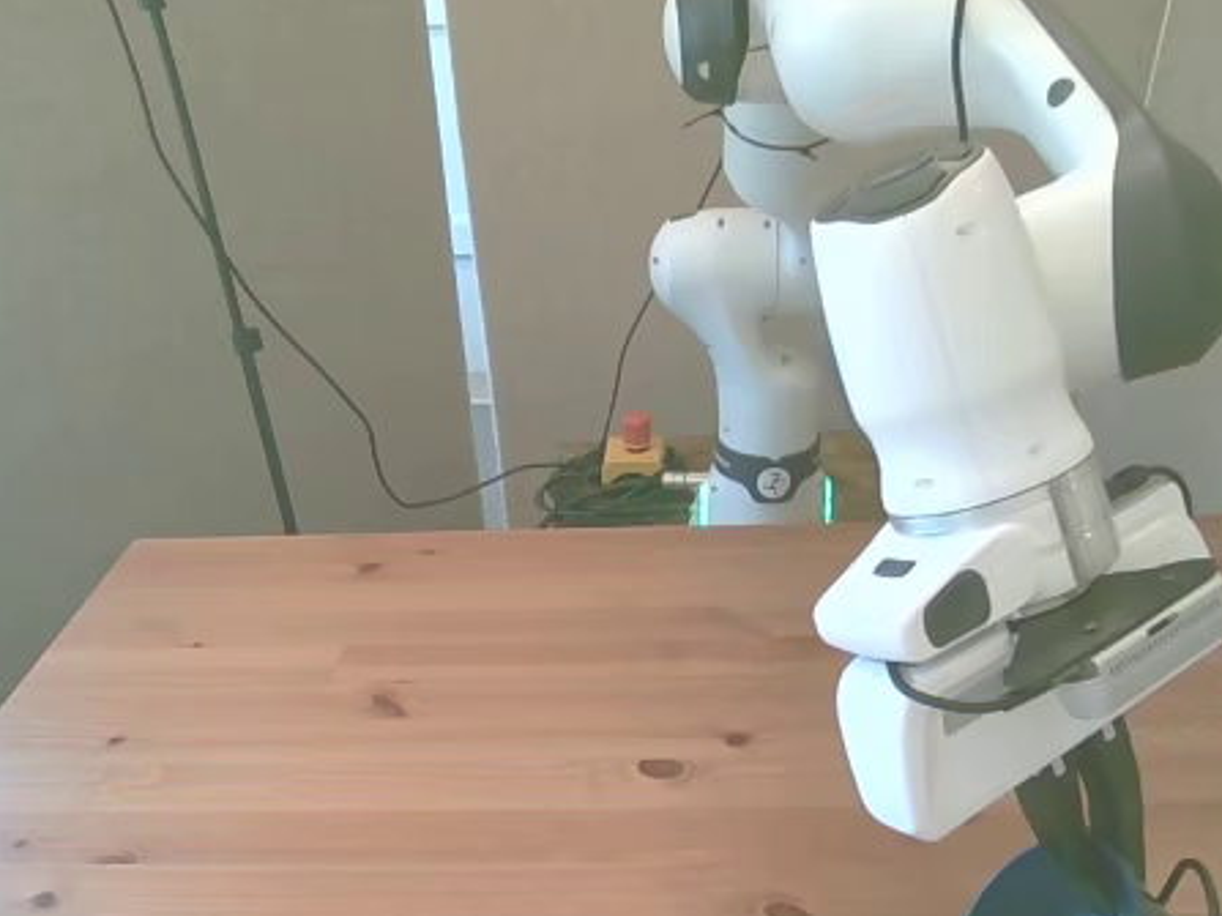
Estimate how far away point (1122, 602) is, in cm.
47.8
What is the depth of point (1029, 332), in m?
0.408
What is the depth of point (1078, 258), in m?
0.460
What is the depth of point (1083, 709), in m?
0.471
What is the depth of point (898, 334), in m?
0.412
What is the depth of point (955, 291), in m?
0.401
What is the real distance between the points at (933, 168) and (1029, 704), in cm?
22.1
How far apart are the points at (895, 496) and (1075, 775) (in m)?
0.155
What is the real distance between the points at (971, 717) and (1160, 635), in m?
0.110
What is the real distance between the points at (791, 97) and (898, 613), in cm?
37.6
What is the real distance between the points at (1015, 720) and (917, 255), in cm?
19.7
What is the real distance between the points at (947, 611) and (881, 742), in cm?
6.0
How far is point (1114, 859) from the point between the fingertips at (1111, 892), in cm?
1.7
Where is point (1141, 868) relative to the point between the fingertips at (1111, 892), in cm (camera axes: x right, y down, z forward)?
1.0, -1.4, -0.9
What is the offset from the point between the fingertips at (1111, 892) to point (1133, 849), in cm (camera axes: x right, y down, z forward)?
0.4, -2.4, -1.2
